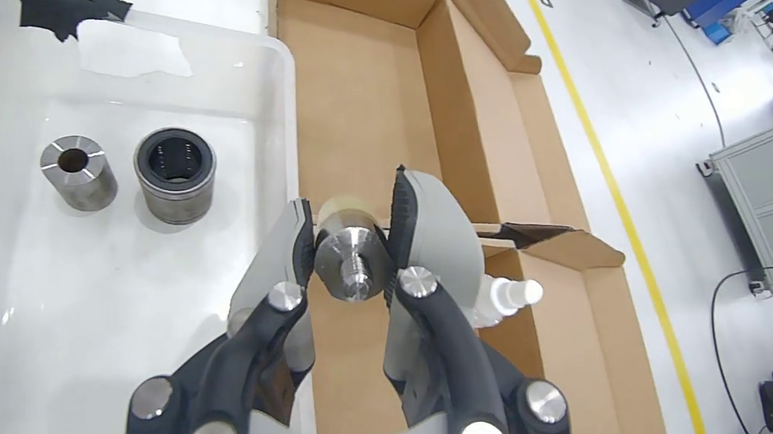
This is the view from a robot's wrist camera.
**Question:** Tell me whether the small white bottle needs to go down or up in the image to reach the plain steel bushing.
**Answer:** up

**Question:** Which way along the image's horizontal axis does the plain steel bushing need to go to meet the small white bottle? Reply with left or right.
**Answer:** right

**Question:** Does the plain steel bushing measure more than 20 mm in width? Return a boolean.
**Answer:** true

